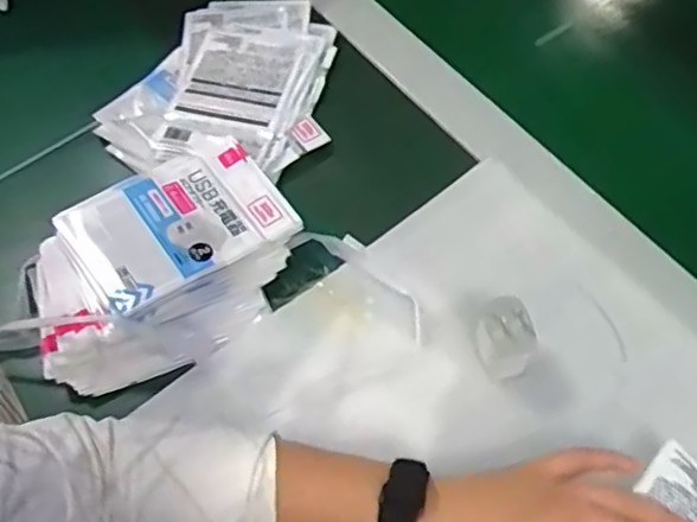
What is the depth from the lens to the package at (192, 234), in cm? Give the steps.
Opposite edges: (84, 277), (266, 176)
Physical size across the view ~ 15.5 cm
Apparent size = sqrt((266 - 84)**2 + (277 - 176)**2) = 208 px
Focal length ~ 720 px
Depth = focal length * physical size / apparent size = 720 * 15.5 / 208 = 53.7 cm
